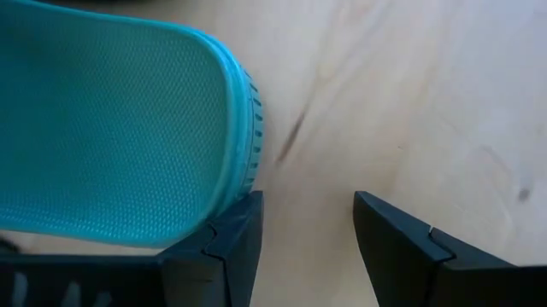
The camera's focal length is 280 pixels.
Prompt: Taking depth into account, what's the distance between the spot at pixel (269, 234) and the outer green slide at (112, 128)?
Options: 227 mm | 71 mm | 154 mm | 104 mm
Response: 71 mm

Prompt: I want to know how far the spot at pixel (497, 216) is from the spot at pixel (215, 76).
Options: 31 mm | 59 mm | 109 mm
Response: 109 mm

Prompt: Distance from the spot at pixel (255, 175) to the spot at pixel (126, 75)?
Options: 27 mm | 60 mm
Response: 60 mm

Prompt: What is the depth value of the outer green slide at (112, 128)?
Options: 59 mm | 101 mm
Response: 101 mm

Prompt: Find the distance between the spot at pixel (269, 234) and the camera.
Options: 63 mm | 107 mm
Response: 107 mm

Prompt: Guess how far the spot at pixel (130, 79) is from the lens.
Options: 70 mm | 49 mm | 100 mm
Response: 100 mm

